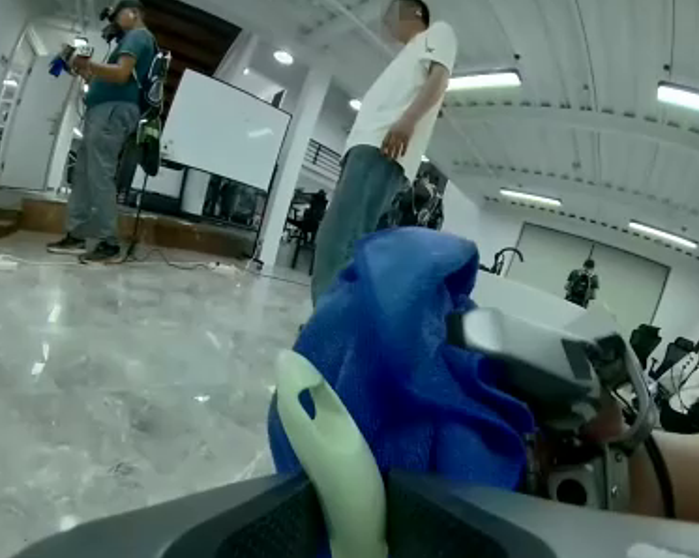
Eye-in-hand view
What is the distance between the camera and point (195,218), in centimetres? 298
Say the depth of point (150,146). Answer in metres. 1.48
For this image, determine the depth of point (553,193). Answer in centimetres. 452
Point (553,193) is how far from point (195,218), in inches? 223
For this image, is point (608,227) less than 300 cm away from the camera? No.
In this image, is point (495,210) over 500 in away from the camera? No.
